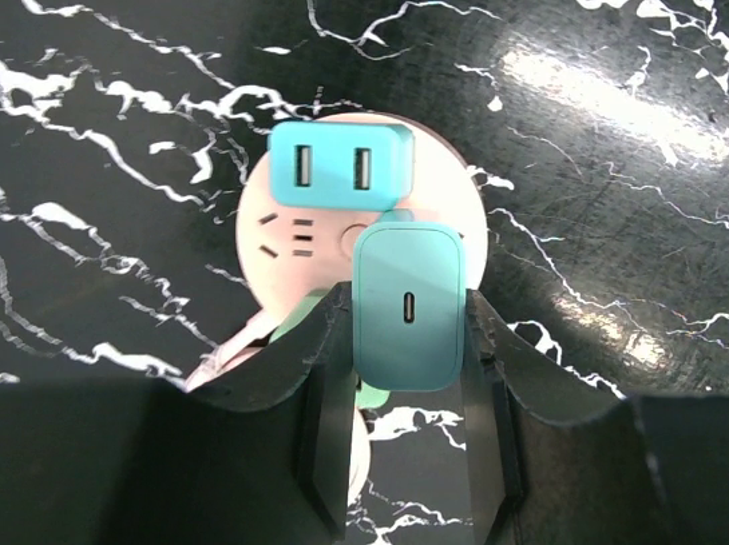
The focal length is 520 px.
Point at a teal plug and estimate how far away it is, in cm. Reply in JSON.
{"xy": [407, 273], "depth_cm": 12.5}
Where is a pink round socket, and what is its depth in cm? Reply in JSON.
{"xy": [277, 233], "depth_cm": 20.8}
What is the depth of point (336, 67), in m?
0.220
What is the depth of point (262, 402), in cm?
6.9
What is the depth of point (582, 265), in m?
0.230
